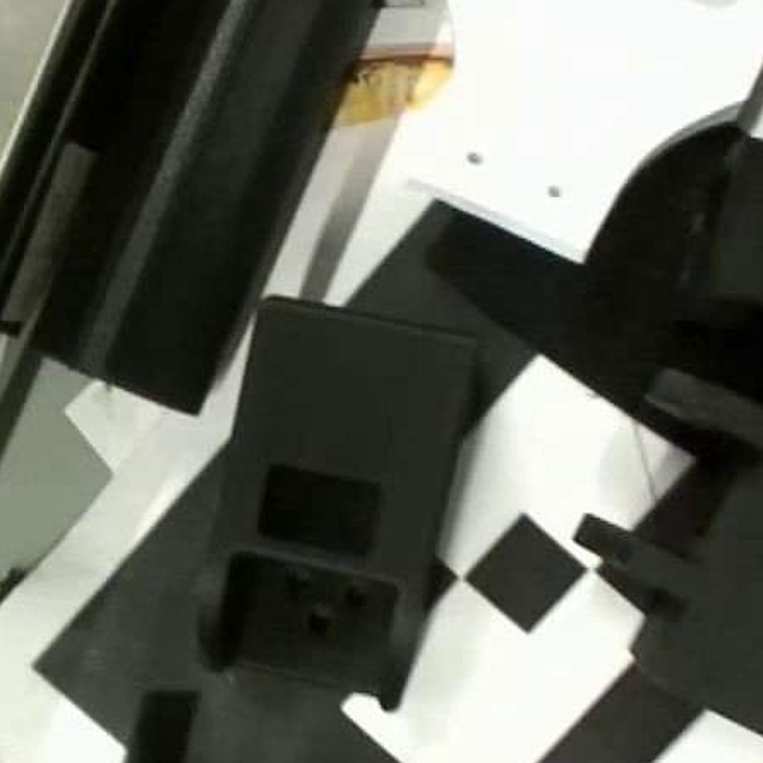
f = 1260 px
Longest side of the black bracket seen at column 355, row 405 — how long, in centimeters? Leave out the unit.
8.0
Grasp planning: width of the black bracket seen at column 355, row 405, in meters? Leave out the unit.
0.044
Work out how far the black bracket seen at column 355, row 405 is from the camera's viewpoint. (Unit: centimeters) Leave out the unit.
24.6
